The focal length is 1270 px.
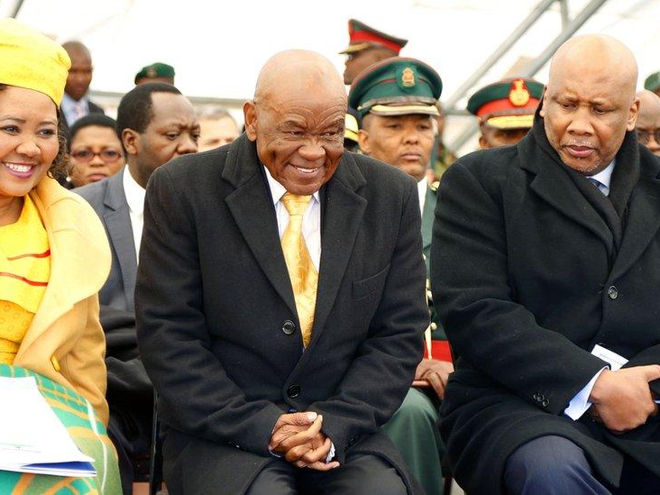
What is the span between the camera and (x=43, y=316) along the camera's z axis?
3.99 m

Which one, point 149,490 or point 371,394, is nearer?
point 371,394

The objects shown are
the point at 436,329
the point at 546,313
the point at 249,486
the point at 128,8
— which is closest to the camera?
the point at 249,486

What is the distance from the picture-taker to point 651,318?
432 centimetres

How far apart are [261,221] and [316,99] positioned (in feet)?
1.41

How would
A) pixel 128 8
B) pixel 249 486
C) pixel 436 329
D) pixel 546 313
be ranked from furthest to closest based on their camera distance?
1. pixel 128 8
2. pixel 436 329
3. pixel 546 313
4. pixel 249 486

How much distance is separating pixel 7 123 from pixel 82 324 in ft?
2.30

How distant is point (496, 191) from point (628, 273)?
53 centimetres

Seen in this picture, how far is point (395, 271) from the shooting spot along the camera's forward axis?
4200mm

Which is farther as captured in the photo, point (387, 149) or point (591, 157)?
point (387, 149)

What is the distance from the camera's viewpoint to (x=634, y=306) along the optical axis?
169 inches

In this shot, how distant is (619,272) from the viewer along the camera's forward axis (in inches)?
168

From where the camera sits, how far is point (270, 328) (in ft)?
13.1

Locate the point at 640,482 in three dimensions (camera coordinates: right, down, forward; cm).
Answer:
(101, 77, 416)

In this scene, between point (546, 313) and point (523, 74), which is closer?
point (546, 313)

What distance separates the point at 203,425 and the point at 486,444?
37.8 inches

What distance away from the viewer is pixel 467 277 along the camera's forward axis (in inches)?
172

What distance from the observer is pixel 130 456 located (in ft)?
15.8

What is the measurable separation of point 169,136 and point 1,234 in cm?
226

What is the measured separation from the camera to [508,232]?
4389 mm

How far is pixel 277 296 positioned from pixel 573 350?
995mm

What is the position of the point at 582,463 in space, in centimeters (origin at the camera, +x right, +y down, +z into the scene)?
(78, 67, 393)

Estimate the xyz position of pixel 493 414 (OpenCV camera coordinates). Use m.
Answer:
(0.55, 0.56, 4.27)
